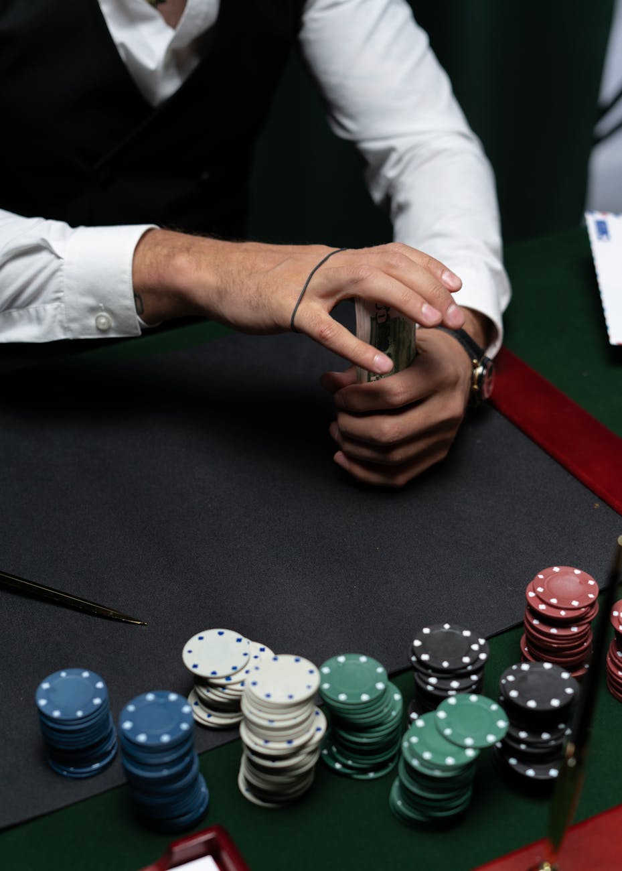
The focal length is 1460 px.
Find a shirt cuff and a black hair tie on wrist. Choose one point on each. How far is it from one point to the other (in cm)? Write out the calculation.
Shirt cuff: pixel (101, 282), depth ≈ 107.9 cm
Black hair tie on wrist: pixel (307, 285), depth ≈ 98.4 cm
Difference across the image ≈ 15.3 cm
Depth difference = 107.9 - 98.4 = 9.5 cm
Distance = √(difference across the image² + depth difference²) = √(15.3² + 9.5²) = 18.0 cm
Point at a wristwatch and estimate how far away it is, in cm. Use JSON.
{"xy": [477, 364], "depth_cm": 105.7}
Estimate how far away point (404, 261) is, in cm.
97.9
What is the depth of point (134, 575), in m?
0.918
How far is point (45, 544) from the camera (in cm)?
94.8
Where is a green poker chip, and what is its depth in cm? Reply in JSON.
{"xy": [434, 746], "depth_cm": 75.5}
